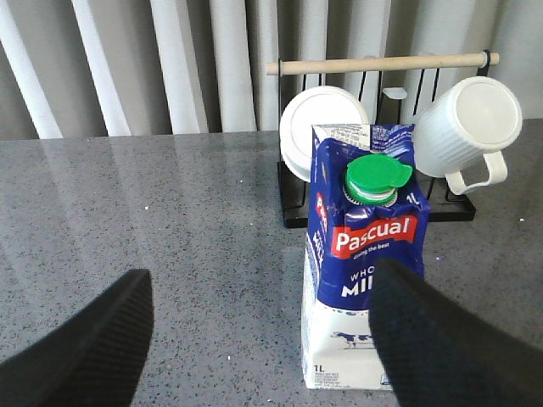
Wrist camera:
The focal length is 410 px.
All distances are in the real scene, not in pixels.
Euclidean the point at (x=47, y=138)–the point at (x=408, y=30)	598 millimeters
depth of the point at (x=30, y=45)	594 millimeters
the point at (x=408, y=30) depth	634 millimeters
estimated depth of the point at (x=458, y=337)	74 millimeters
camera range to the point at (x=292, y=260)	441 millimeters
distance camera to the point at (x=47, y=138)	686 millimeters
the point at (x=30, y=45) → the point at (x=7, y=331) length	406 millimeters
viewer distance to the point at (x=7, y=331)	380 millimeters
